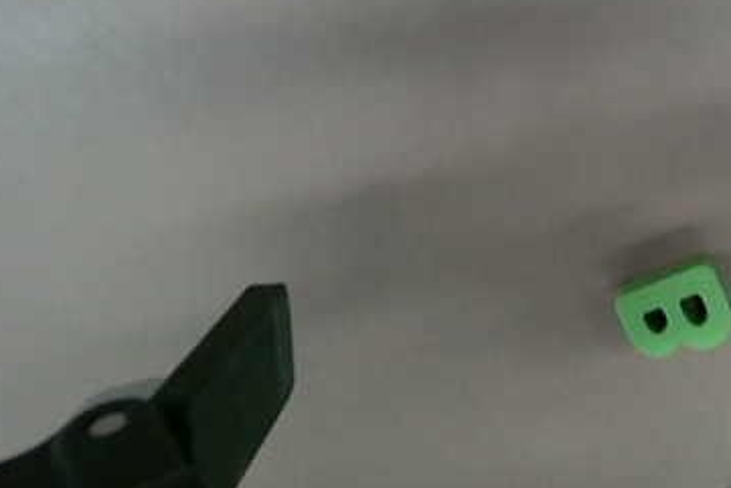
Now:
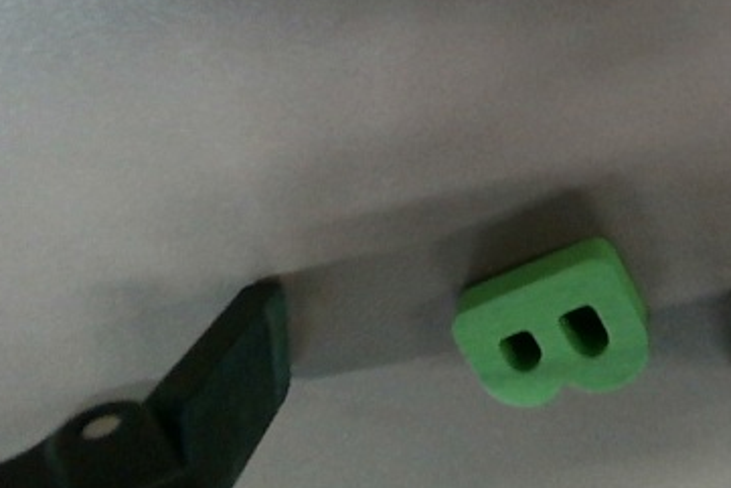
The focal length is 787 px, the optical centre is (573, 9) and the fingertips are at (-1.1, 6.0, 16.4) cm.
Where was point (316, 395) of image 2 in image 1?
[524, 345]
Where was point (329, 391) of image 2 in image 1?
[533, 343]
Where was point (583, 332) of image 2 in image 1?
[692, 311]
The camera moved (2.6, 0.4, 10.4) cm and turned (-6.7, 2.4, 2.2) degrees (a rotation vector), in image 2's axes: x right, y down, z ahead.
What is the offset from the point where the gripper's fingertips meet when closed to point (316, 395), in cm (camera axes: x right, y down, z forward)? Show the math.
Match in image 1: (524, 345)
Lens distortion: small
Corrected for the turn = (524, 345) rotated by (6.7, -2.4, -2.2) degrees = (504, 244)
Disparity in x = 504 - 316 = 188 px
Pixels from centre = 504 - 573 = -69 px
Depth = (focal length * move right - pixels from centre * move ahead) / disparity = (787 * 2.6 - (-69) * 10.4) / 188 = (2046.2 - (-717.6)) / 188 = 2763.8 / 188 = 14.7 cm
Right of the camera = (x - centre x) * depth / focal length = (316 - 573) * 14.7 / 787 = -4.8 cm
Down from the camera = (y - centre y) * depth / focal length = (395 - 9) * 14.7 / 787 = 7.2 cm
Offset = (right, down, depth) - fingertips = (-4.8, 7.2, 14.7) - (-1.1, 6.0, 16.4) = (-3.7, 1.2, -1.7) cm
Is that point where the fingertips would close? maybe
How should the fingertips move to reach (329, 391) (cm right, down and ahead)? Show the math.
Match in image 1: (533, 343)
Lens distortion: small
Corrected for the turn = (533, 343) rotated by (6.7, -2.4, -2.2) degrees = (513, 242)
Disparity in x = 513 - 329 = 184 px
Pixels from centre = 513 - 573 = -60 px
Depth = (focal length * move right - pixels from centre * move ahead) / disparity = (787 * 2.6 - (-60) * 10.4) / 184 = (2046.2 - (-624)) / 184 = 2670.2 / 184 = 14.5 cm
Right of the camera = (x - centre x) * depth / focal length = (329 - 573) * 14.5 / 787 = -4.5 cm
Down from the camera = (y - centre y) * depth / focal length = (391 - 9) * 14.5 / 787 = 7.0 cm
Offset = (right, down, depth) - fingertips = (-4.5, 7.0, 14.5) - (-1.1, 6.0, 16.4) = (-3.4, 1.0, -1.9) cm
Is that point where the fingertips would close? maybe
